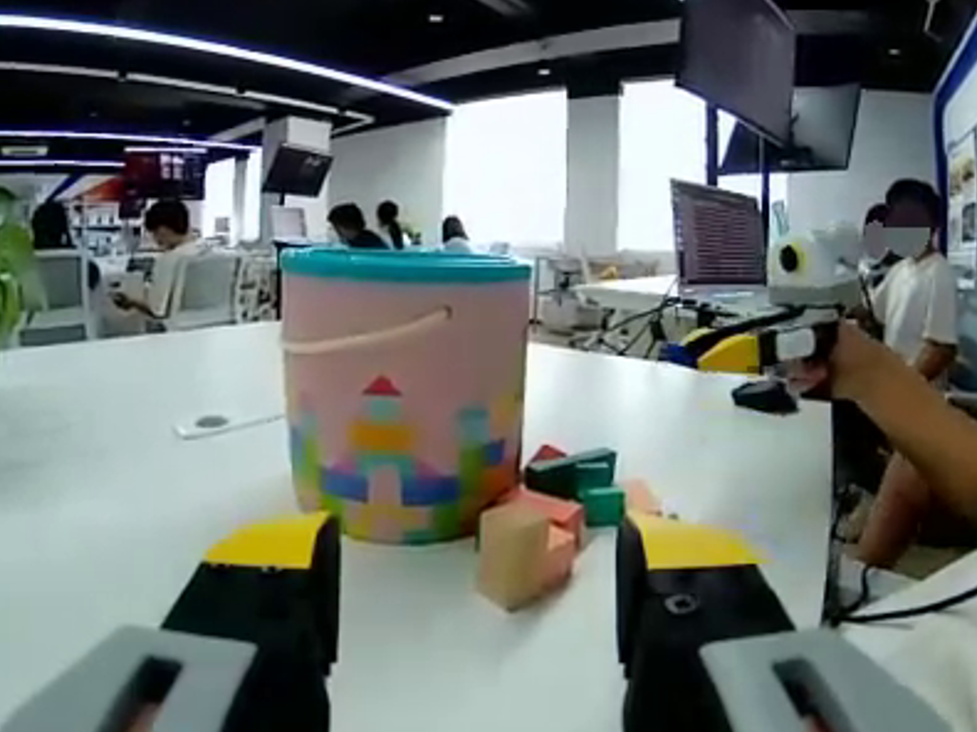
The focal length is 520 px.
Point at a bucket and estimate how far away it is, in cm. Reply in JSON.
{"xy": [406, 342], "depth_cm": 32.5}
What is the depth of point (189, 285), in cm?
235.9
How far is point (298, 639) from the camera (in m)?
0.060
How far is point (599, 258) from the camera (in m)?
4.719
